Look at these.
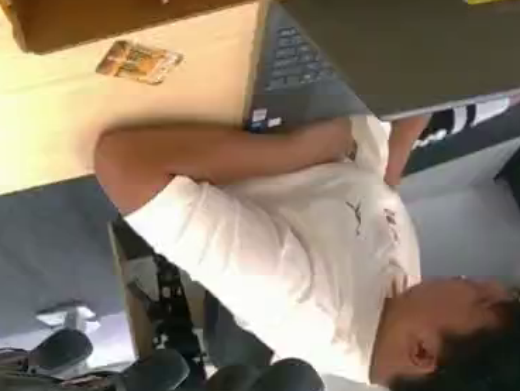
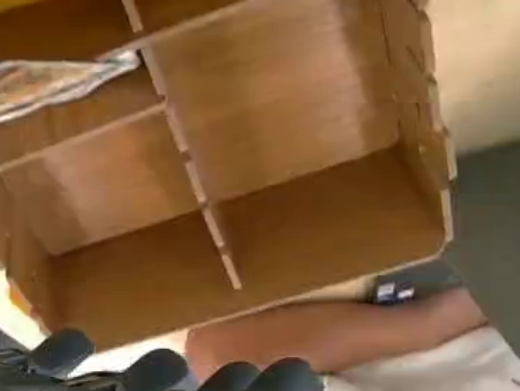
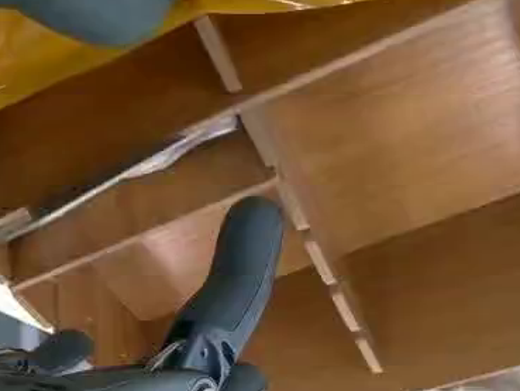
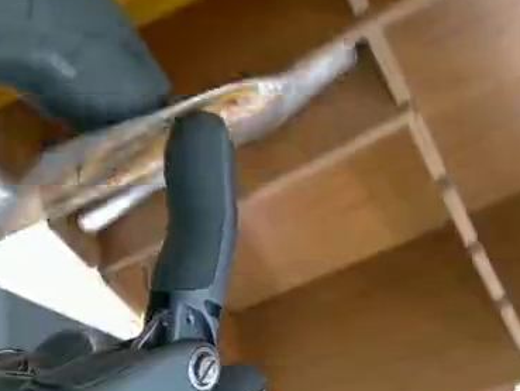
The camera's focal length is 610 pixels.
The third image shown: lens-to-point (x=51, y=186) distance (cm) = 17.5
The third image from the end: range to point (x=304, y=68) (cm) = 29.0
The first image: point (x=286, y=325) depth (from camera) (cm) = 80.0
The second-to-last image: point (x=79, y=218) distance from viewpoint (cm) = 19.3
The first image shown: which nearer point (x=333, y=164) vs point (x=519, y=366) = point (x=519, y=366)
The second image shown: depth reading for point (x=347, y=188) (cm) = 31.6
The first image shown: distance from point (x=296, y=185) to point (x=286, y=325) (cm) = 18.9
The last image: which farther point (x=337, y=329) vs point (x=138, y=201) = point (x=337, y=329)
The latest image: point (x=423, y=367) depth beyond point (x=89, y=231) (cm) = 4.8
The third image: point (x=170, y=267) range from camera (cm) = 25.8
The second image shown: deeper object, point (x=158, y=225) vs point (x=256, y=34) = point (x=158, y=225)
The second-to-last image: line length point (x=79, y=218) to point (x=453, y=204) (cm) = 14.8
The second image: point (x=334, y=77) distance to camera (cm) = 29.6
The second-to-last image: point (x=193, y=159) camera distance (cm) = 18.8
